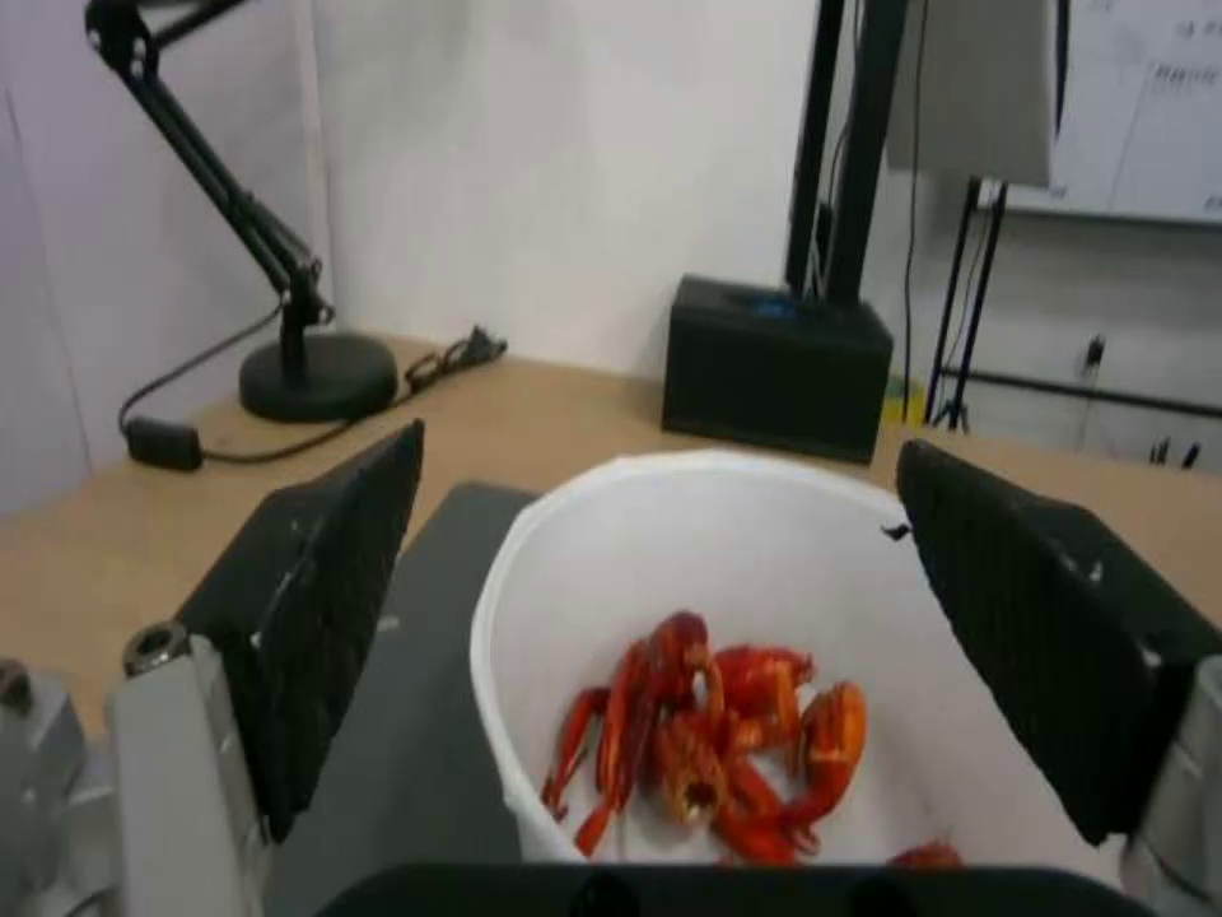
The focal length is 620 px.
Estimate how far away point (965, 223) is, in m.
2.382
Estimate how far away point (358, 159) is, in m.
0.735
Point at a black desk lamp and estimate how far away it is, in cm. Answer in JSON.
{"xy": [307, 377], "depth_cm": 58.0}
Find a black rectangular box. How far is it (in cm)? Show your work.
Location: (774, 371)
Edges: (667, 349), (885, 387)
Apparent span = sqrt((885 - 667)^2 + (387 - 349)^2) = 221 px
Real span: about 19.9 cm
Distance = focal length * real span / apparent span = 620 * 19.9 / 221 = 55.8 cm
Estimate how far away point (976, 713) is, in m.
0.260
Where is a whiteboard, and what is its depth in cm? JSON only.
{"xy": [1139, 144], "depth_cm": 227.6}
